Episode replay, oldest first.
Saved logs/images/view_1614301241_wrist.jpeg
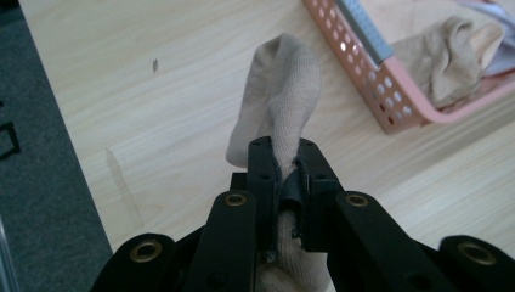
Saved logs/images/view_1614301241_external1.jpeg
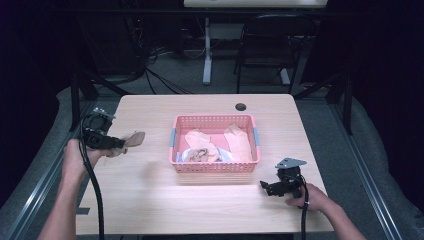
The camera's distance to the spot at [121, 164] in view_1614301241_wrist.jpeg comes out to 26.9 centimeters.
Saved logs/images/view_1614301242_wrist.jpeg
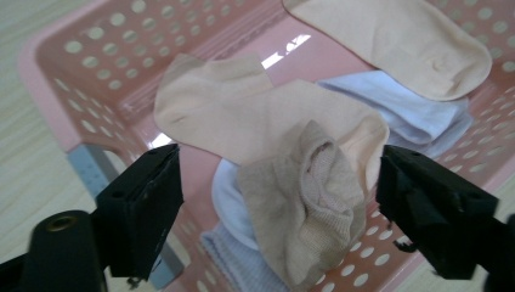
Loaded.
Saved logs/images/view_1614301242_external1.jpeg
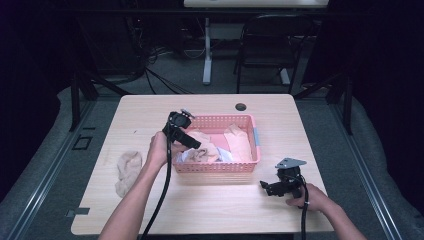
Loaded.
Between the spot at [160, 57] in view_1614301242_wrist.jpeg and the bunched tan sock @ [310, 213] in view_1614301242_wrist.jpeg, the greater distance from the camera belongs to the spot at [160, 57] in view_1614301242_wrist.jpeg.
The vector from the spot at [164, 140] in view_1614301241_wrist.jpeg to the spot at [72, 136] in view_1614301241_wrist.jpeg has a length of 9.8 centimeters.
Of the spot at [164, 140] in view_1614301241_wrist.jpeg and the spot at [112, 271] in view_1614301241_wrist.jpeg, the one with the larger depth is the spot at [164, 140] in view_1614301241_wrist.jpeg.
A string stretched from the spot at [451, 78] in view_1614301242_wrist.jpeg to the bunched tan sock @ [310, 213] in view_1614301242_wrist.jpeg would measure 17.7 centimeters.
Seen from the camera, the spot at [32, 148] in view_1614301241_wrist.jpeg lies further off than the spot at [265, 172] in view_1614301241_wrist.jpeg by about 83.9 centimeters.
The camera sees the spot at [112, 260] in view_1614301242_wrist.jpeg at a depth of 6.8 centimeters.
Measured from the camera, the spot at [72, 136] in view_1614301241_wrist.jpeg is 27.5 centimeters away.
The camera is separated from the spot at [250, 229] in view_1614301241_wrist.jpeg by 6.1 centimeters.
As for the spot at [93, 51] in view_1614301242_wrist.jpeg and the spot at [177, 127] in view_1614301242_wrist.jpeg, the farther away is the spot at [177, 127] in view_1614301242_wrist.jpeg.
